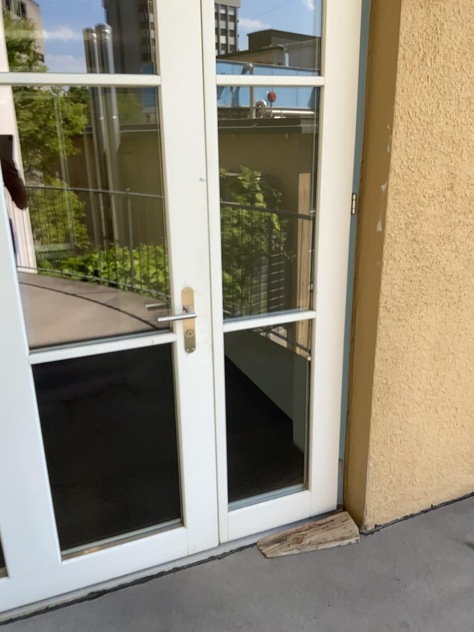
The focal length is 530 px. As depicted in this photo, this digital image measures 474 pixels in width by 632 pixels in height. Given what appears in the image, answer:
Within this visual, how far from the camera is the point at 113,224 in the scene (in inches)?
185

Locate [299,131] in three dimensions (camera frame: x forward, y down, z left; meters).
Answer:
(2.60, -0.87, -0.31)

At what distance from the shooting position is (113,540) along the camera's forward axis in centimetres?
194

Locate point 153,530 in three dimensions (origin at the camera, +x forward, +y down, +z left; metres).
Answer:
(1.99, 0.83, 0.31)

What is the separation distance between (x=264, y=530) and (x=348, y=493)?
0.38 metres

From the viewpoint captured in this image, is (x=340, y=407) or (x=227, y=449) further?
(x=227, y=449)

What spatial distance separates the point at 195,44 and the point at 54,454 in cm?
210

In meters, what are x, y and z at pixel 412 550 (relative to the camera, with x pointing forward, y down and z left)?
(2.06, 0.94, -0.68)

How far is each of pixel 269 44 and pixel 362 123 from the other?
0.98 metres

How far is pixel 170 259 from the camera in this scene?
1681 mm

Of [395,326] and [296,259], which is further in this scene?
[296,259]

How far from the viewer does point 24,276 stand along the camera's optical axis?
1.60 metres

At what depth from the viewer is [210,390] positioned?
1.85m

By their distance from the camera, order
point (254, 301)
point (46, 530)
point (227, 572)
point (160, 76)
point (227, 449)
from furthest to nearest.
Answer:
point (254, 301)
point (227, 449)
point (227, 572)
point (46, 530)
point (160, 76)

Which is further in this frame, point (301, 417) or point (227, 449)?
point (227, 449)

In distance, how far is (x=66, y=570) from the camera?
184 centimetres

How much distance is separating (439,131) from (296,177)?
1.04 meters

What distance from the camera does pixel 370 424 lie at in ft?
6.67

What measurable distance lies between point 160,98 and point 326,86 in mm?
538

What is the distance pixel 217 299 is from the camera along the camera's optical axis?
5.88ft

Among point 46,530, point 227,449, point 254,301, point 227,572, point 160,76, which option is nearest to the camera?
point 160,76

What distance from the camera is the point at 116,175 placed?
4.62 meters

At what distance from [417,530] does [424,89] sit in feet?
5.49
